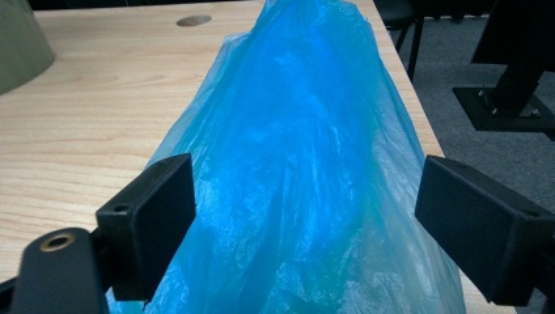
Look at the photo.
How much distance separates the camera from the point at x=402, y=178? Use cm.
15.7

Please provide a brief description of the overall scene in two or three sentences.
A translucent blue plastic bag lies on a light wooden table, between two black gripper fingers. A grey-green rounded object is partly visible at the upper left. Dark furniture stands on a grey floor at the right.

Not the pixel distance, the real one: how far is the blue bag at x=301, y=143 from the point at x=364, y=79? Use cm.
8.8

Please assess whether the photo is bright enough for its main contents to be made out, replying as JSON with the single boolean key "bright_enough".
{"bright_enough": true}

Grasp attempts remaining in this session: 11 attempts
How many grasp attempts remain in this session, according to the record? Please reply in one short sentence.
There are 11 attempts remaining.

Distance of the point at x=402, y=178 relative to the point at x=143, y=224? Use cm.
13.5

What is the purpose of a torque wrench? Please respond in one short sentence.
A torque wrench tightens a fastener to a specified torque.

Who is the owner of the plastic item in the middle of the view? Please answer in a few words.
The photo cannot show that.

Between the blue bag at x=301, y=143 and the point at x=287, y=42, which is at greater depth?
point at x=287, y=42

